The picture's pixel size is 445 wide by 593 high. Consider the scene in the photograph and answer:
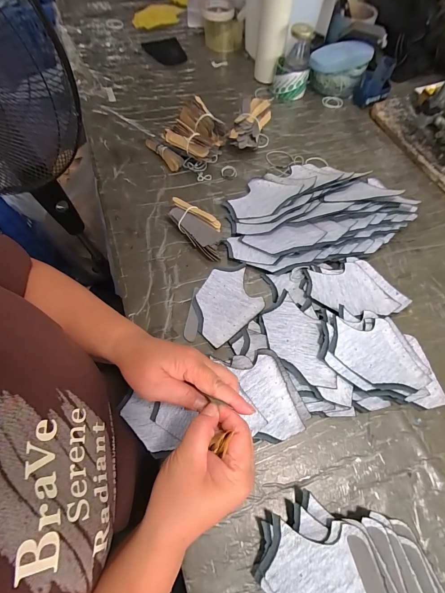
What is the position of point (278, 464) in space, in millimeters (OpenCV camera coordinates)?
(68, 206, 347)

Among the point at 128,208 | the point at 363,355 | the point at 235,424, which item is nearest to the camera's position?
the point at 235,424

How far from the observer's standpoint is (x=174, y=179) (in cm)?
57.6

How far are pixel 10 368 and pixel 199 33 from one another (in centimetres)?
97.1

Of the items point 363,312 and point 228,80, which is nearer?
point 363,312

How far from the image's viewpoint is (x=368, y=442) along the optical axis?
14.15 inches

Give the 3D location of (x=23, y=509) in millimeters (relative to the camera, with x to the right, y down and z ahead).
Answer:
(-133, 143, 192)

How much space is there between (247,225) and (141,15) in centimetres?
84.3

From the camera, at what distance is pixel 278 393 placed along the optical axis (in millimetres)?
370

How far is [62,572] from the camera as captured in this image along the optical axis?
0.197 meters

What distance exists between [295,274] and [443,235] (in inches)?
11.98

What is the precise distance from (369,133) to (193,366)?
686 mm

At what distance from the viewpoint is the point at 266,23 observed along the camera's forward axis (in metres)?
0.660

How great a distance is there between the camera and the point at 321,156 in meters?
0.625

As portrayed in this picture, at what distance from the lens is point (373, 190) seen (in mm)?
511

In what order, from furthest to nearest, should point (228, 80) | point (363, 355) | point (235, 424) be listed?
point (228, 80) → point (363, 355) → point (235, 424)

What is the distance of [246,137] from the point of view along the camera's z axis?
59.3 cm

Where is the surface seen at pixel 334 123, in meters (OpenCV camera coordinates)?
(0.261, -0.403, 0.684)

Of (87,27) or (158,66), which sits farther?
(87,27)

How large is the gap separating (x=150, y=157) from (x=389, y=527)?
0.684 m

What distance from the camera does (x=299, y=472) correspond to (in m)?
0.343

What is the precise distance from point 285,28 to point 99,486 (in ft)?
2.839

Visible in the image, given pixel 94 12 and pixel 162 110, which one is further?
pixel 94 12
